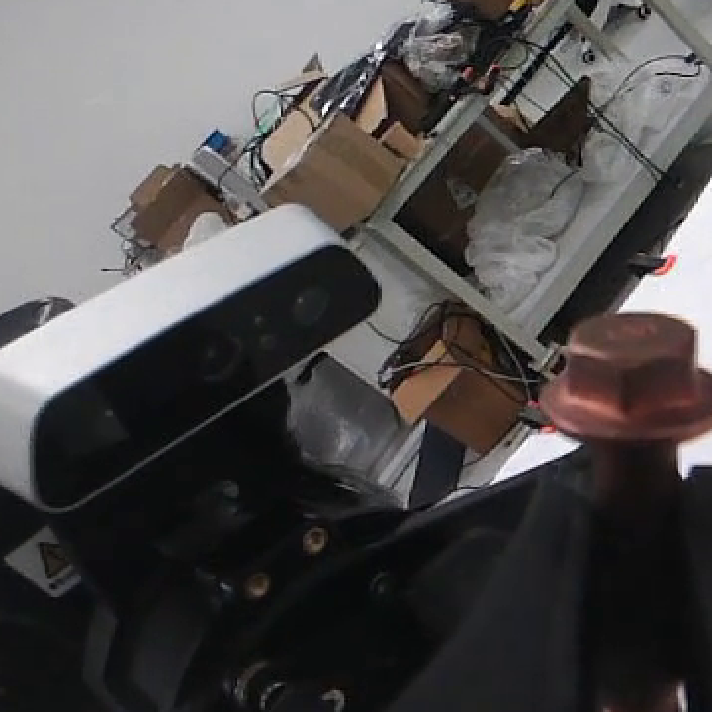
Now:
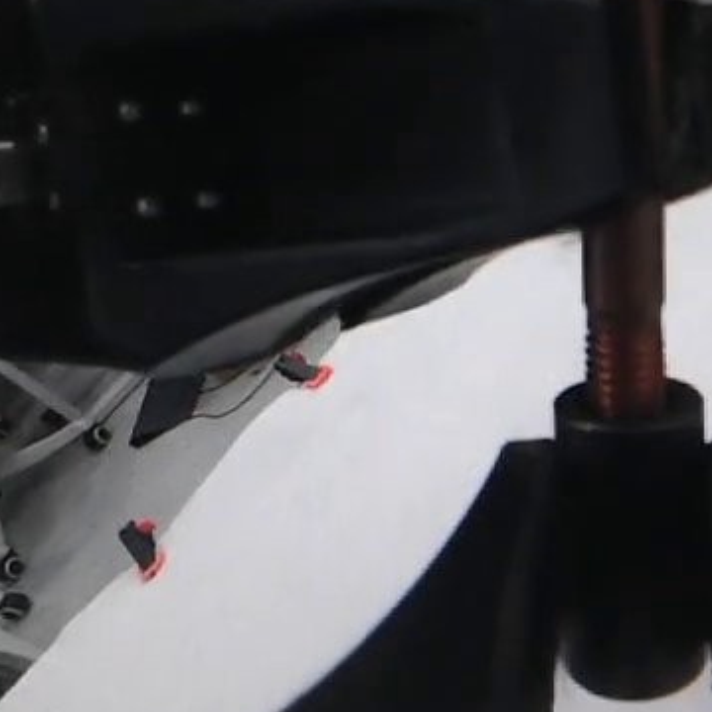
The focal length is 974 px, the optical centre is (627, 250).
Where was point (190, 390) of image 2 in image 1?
[452, 468]
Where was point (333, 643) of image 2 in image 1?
hidden
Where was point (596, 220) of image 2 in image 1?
moved
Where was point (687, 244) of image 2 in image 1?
out of view
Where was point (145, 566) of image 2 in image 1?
hidden
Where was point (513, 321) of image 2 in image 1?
out of view
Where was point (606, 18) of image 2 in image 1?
moved
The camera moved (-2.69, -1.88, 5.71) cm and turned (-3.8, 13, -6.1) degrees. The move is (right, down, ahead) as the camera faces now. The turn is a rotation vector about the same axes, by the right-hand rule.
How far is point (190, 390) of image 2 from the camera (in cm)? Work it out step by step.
Same point in image 1: (452, 468)
Lens distortion: small
With the camera's turn undone = (452, 468) rotated by (3.8, -13, 6.1) degrees = (193, 381)
Shift in y = 381 - 390 = -9 px, too small to triangulate
Depth ≈ 281.2 cm
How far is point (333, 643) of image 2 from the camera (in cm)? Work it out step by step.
Same point in image 1: hidden, so can't triangulate
Depth ≈ 49.8 cm
